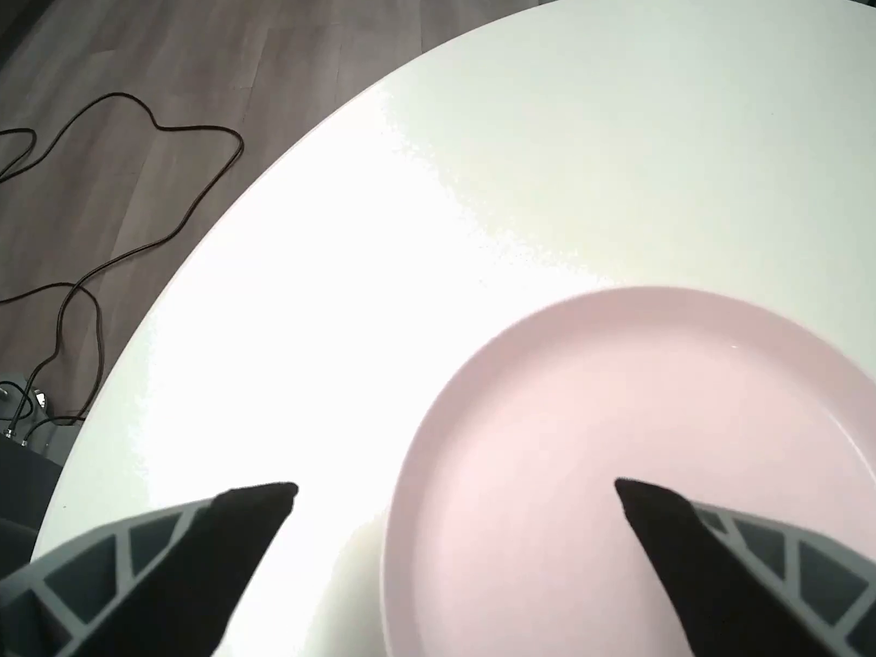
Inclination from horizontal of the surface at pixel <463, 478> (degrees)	1
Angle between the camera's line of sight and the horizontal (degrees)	58
